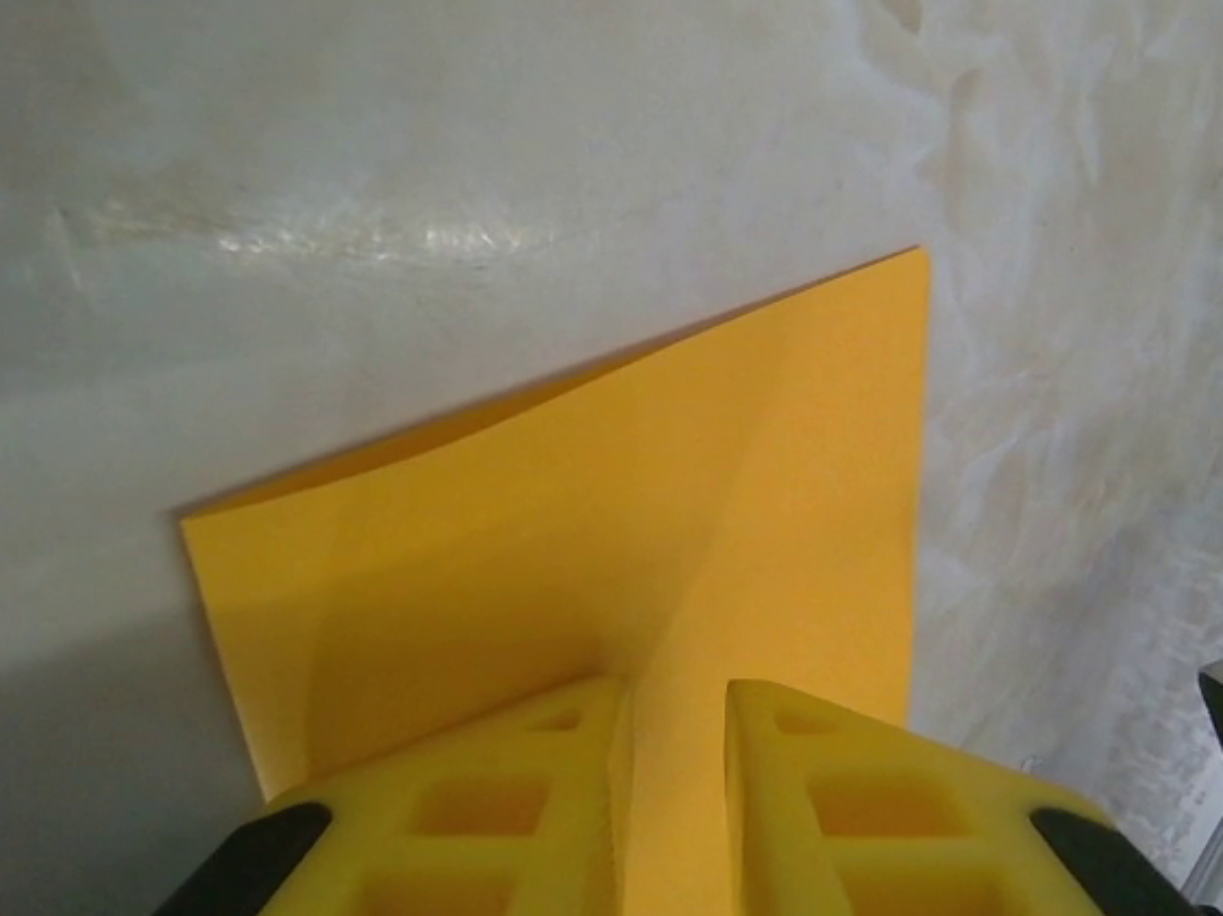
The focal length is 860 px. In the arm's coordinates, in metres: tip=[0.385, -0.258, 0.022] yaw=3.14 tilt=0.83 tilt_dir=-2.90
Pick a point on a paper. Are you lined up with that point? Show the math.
Paper: pixel (682, 518)
Spot straight below the gripper: (643, 699)
Gap right in the image ≈ 0.006 m
Gap up in the image ≈ 0.021 m
Image right, in the arm's axes = (cos(yaw), sin(yaw)) = (cos(3.14), sin(3.14)) = (-1.000, 0.002)
Image up, in the arm's axes = (-sin(yaw), cos(yaw)) = (-0.002, -1.000)
Move = gap right · image right + gap up · image up = 0.006 · (-1.000, 0.002) + 0.021 · (-0.002, -1.000) = (-0.006, -0.021) m
Target = tip + move = (0.385, -0.258) + (-0.006, -0.021) = (0.379, -0.279) m
Distance to move = √((-0.006)² + (-0.021)²) = 0.022 m
Lined up (within 0.02 m)? 0.022 ≥ 0.02, so no
